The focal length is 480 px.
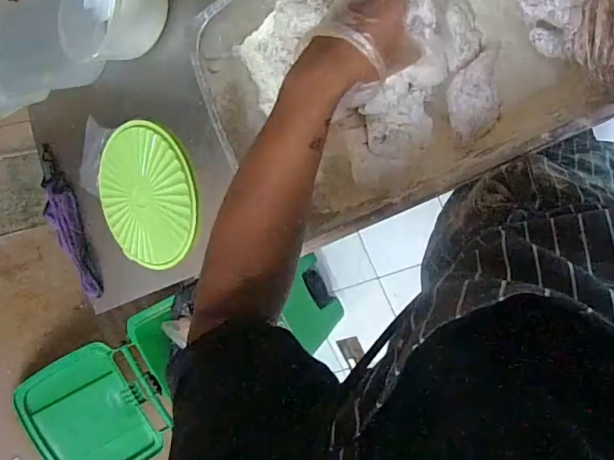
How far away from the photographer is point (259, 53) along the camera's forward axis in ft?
2.102

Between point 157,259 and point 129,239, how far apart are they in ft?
0.273

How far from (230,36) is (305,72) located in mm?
288

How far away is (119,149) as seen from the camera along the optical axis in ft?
2.720

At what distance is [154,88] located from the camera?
82.3 centimetres

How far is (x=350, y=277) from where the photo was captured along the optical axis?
1.600 meters

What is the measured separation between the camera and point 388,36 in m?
0.380

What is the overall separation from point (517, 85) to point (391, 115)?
15.2 cm

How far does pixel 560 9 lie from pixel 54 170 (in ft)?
3.297

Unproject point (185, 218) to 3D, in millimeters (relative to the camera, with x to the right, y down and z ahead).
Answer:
(-206, -15, 785)

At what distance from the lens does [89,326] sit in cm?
162.9

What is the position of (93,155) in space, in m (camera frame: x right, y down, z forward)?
(-0.434, -0.131, 0.880)

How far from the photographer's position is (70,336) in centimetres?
161.6

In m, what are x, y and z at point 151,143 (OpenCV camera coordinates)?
(-0.270, -0.135, 0.776)

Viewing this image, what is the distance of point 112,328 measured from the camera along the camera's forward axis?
160.6 centimetres

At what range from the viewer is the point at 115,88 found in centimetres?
83.8
